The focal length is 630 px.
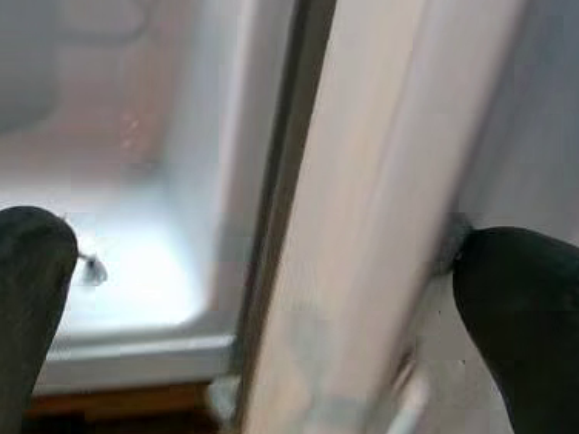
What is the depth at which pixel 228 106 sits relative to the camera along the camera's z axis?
0.223m

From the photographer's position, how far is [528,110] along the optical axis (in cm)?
9.6

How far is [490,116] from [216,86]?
15.9cm

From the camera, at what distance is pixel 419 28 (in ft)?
0.274

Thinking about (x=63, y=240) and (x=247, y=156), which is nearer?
(x=63, y=240)

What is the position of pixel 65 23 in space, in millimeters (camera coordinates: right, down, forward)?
(-138, -120, 367)

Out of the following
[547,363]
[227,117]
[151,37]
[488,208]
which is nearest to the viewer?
[547,363]

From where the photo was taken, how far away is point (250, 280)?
26.3cm

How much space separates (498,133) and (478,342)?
0.032 metres

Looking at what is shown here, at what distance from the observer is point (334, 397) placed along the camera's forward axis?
12.1 centimetres

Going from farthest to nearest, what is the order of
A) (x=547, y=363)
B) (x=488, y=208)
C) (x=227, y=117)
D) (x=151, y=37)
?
(x=151, y=37) > (x=227, y=117) > (x=488, y=208) > (x=547, y=363)

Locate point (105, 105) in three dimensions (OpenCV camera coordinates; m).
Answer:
(-0.117, -0.071, 0.383)

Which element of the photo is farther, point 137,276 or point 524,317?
point 137,276

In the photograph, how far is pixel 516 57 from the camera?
0.279 feet

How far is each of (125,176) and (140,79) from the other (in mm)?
70

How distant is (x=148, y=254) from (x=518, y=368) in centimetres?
21.8

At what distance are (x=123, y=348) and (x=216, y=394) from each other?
0.044 meters

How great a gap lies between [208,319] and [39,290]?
7.47 inches

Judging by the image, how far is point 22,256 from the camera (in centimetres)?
7.6

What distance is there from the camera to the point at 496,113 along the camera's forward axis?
0.295ft

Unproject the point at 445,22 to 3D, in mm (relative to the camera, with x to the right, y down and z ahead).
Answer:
(20, -25, 82)

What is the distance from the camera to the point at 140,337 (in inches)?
10.31
